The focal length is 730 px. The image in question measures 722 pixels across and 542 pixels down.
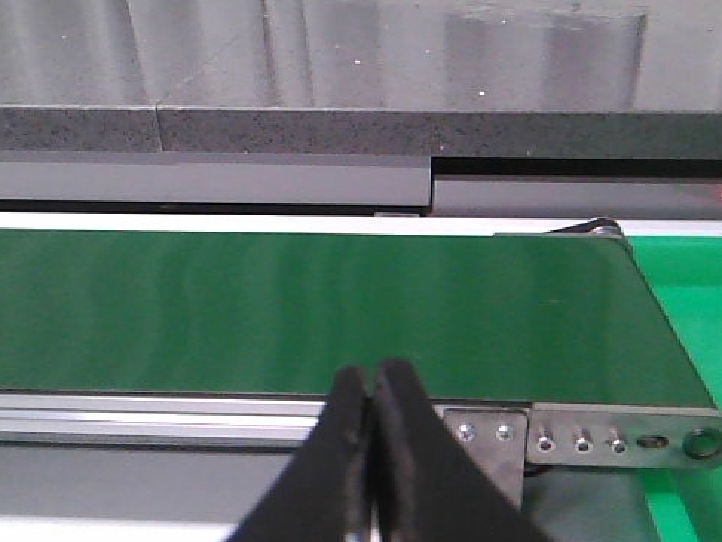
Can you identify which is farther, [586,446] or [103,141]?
[103,141]

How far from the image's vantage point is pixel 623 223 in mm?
606

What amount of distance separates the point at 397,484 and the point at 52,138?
23.25 inches

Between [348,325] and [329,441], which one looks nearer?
[329,441]

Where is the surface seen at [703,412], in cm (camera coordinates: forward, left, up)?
(29.2, -13.4, -5.5)

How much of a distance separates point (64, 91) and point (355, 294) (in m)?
0.390

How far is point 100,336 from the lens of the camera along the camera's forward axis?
1.145ft

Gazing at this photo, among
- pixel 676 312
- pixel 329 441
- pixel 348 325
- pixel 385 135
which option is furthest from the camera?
pixel 385 135

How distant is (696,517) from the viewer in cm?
33.6

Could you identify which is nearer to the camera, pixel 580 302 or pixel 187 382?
pixel 187 382

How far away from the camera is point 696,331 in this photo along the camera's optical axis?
1.505 feet

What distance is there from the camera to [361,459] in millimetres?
87

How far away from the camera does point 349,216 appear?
2.079 ft

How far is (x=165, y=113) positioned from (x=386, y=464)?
54.0 cm

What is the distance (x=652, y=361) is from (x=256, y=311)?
0.185 metres

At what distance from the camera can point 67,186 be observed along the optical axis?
24.77 inches

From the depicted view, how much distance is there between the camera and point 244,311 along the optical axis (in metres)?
0.366

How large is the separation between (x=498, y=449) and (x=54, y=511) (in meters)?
0.206

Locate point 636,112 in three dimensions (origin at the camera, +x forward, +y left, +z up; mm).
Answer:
(560, -213, 123)

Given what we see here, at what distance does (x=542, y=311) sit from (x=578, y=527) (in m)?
0.098

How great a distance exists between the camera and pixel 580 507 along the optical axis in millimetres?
347

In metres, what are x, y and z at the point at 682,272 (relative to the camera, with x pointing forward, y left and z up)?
(0.503, -0.220, -0.001)

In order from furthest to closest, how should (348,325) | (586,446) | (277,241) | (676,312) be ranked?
(676,312), (277,241), (348,325), (586,446)
